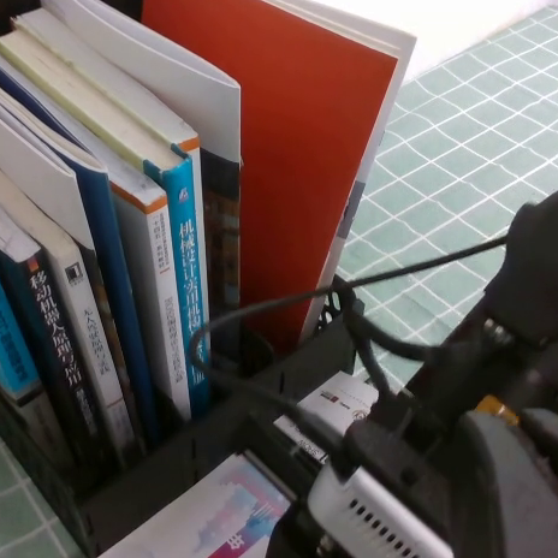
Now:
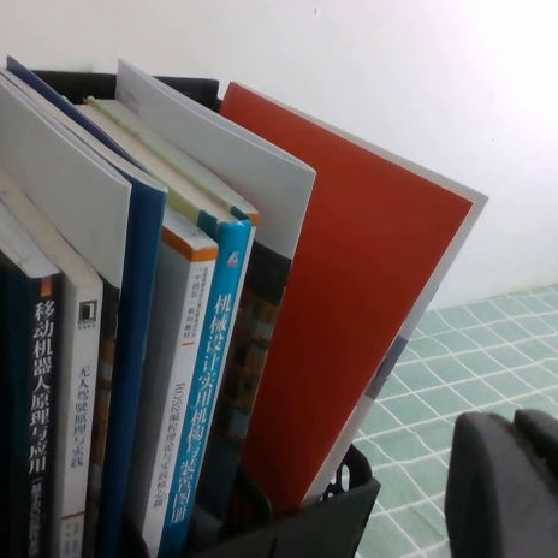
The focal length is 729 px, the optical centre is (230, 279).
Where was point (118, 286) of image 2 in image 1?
[92, 248]
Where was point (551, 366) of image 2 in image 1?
[532, 112]
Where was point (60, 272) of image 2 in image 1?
[41, 247]
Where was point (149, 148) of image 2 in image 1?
[85, 80]
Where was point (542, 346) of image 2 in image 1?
[524, 92]
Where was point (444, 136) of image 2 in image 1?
out of view
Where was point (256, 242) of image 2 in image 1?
[205, 152]
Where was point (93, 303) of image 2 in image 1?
[76, 265]
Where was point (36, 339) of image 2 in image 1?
[40, 301]
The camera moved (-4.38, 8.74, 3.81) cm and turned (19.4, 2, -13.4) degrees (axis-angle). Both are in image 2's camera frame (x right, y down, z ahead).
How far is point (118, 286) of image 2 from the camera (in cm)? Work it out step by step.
In image 1: (92, 248)
Lens distortion: small
Corrected for the turn = (92, 248) rotated by (-19.4, -2, 13.4) degrees = (42, 463)
Shift in y = 463 - 286 = 177 px
Pixels from centre = 463 - 279 = 184 px
Depth = (focal length * move down - pixels from centre * move ahead) / shift = (729 * 8.74 - 184 * 3.81) / 177 = (6371.46 - 701.04) / 177 = 5670.42 / 177 = 32.0 cm
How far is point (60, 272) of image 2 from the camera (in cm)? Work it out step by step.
In image 1: (41, 247)
Lens distortion: small
Corrected for the turn = (41, 247) rotated by (-19.4, -2, 13.4) degrees = (-10, 450)
Shift in y = 450 - 272 = 178 px
Pixels from centre = 450 - 279 = 171 px
Depth = (focal length * move down - pixels from centre * move ahead) / shift = (729 * 8.74 - 171 * 3.81) / 178 = (6371.46 - 651.51) / 178 = 5719.95 / 178 = 32.1 cm
